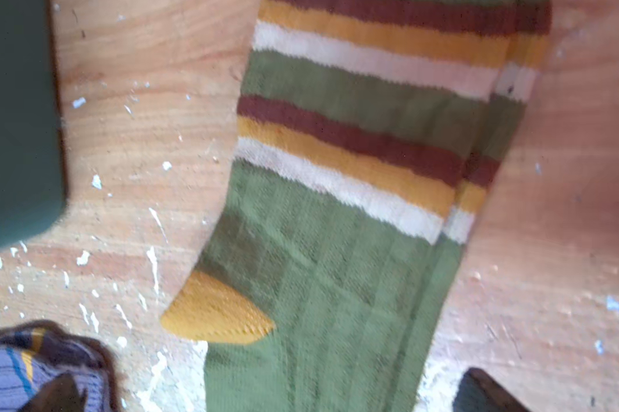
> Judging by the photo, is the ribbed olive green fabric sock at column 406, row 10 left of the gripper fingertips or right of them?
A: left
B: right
B: right
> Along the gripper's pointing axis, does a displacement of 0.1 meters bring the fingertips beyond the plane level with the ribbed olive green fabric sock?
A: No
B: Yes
B: Yes
